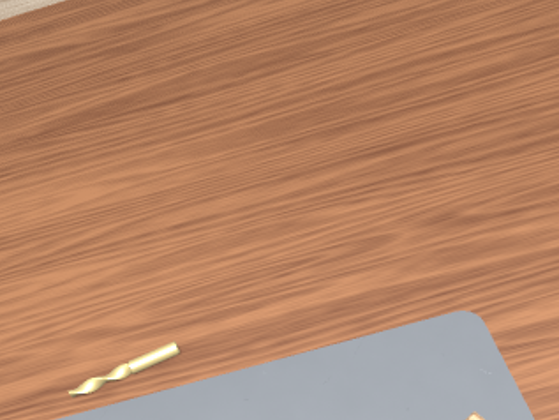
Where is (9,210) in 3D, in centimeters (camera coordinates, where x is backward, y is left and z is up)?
(-63.1, 24.6, 0.0)

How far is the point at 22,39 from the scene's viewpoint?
0.843 metres

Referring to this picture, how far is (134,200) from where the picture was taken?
2.008 ft

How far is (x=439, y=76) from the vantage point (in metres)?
0.656

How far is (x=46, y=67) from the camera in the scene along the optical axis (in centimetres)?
78.9

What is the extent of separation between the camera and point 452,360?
1.488 feet

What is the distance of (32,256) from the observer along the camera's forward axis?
58.5cm

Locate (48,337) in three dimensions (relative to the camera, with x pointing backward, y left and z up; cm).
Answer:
(-52.1, 17.6, -9.7)

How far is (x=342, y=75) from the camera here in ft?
2.241

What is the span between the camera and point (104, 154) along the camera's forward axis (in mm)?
664

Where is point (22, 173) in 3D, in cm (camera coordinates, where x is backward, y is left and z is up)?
(-66.5, 24.6, 3.5)

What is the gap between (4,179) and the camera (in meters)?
0.665
